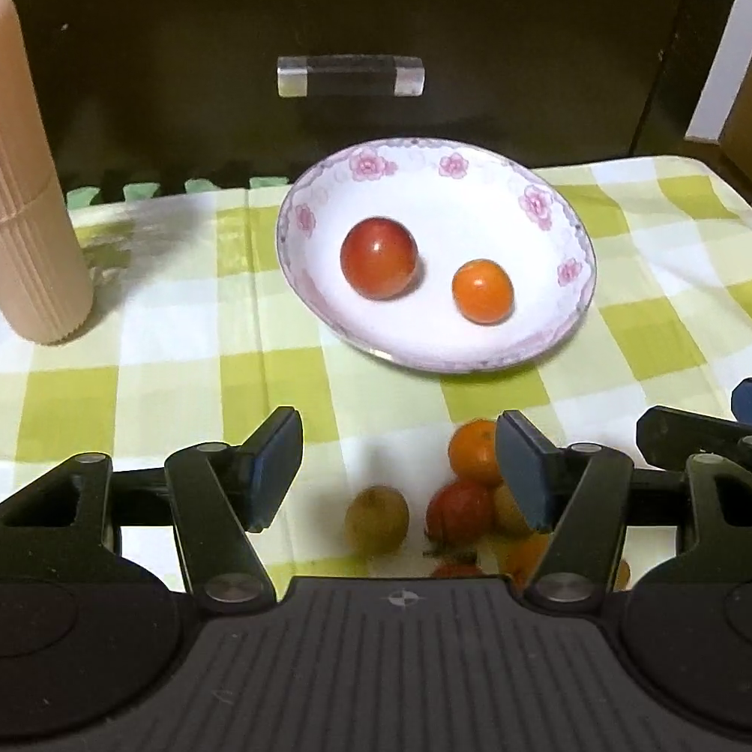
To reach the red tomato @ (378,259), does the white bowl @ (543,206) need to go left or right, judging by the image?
left

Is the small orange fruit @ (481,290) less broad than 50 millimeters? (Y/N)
Y

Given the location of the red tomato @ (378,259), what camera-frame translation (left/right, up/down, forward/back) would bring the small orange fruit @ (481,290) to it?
left 54 millimeters; up 17 millimeters; back 1 millimeter

